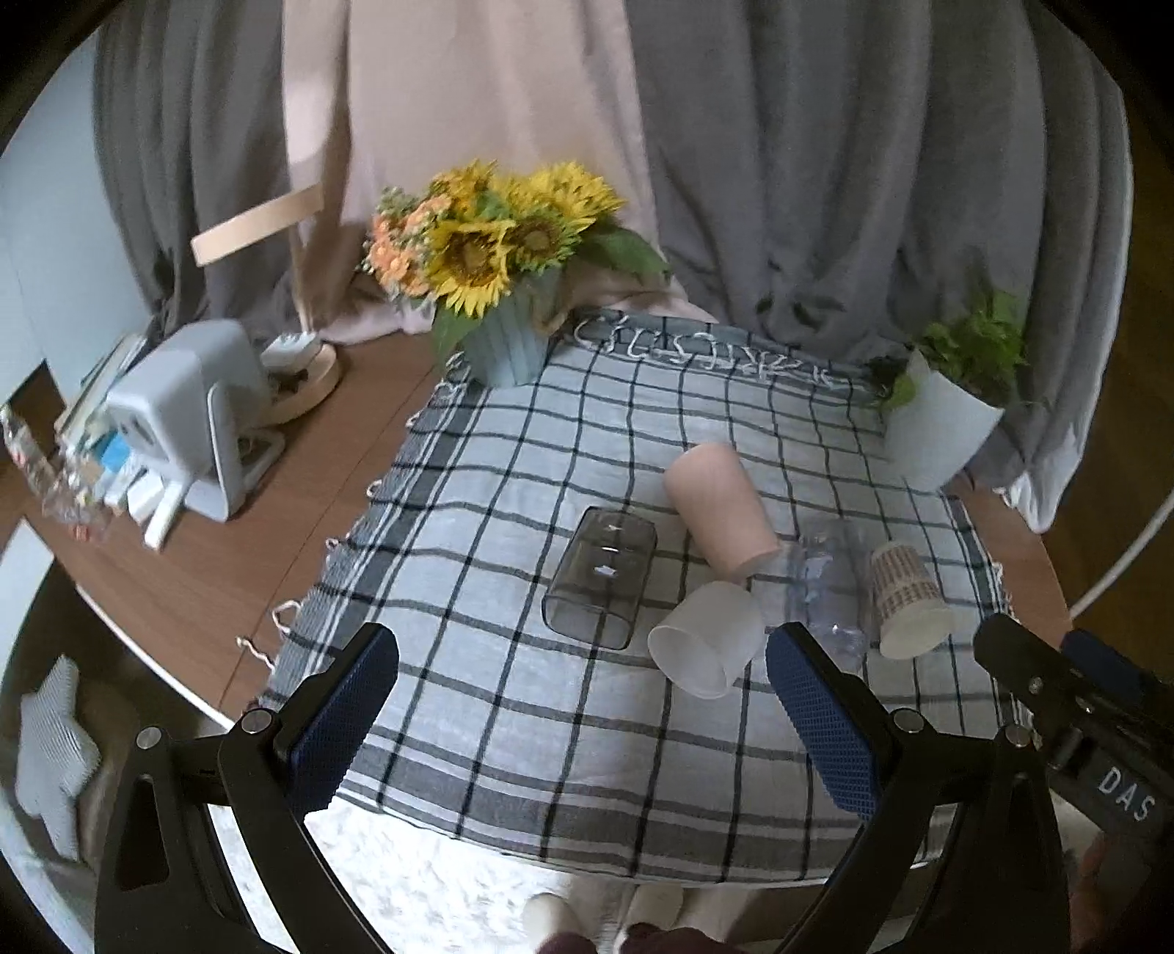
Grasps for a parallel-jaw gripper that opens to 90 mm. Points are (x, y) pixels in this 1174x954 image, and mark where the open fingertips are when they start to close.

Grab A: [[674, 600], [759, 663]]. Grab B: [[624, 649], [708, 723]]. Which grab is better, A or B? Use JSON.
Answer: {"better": "A", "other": "misses"}

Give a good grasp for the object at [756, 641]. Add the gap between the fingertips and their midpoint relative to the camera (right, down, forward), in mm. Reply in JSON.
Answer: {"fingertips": [[668, 600], [760, 671]], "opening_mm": 85, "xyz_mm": [91, 95, 293]}

